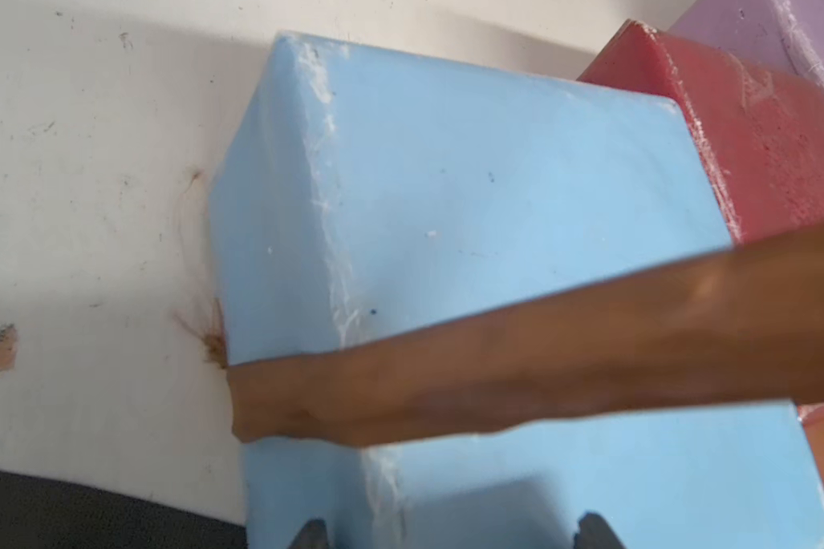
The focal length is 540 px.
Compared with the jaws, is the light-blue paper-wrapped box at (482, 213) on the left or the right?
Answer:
Right.
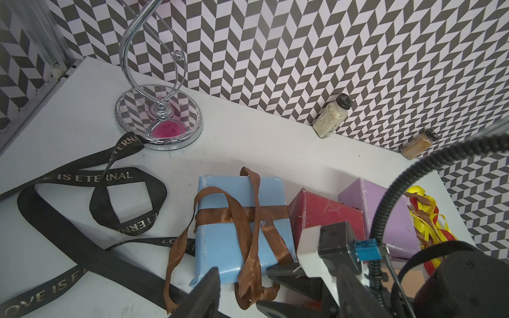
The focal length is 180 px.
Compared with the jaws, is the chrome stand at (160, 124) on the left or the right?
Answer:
Left.
